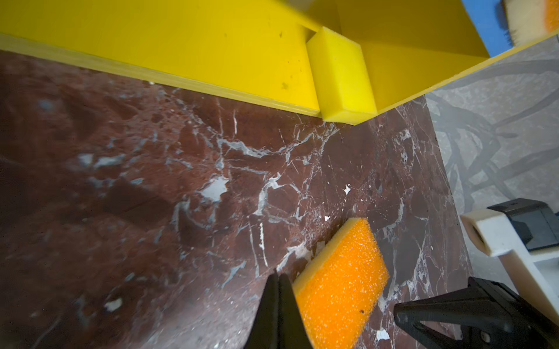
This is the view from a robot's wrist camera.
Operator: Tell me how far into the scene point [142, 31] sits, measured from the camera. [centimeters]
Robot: ~12.3 centimetres.
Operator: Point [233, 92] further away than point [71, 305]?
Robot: Yes.
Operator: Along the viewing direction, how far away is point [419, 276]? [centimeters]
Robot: ~30.0 centimetres.
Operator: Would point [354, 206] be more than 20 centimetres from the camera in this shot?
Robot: Yes.
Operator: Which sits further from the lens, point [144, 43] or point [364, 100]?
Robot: Point [364, 100].
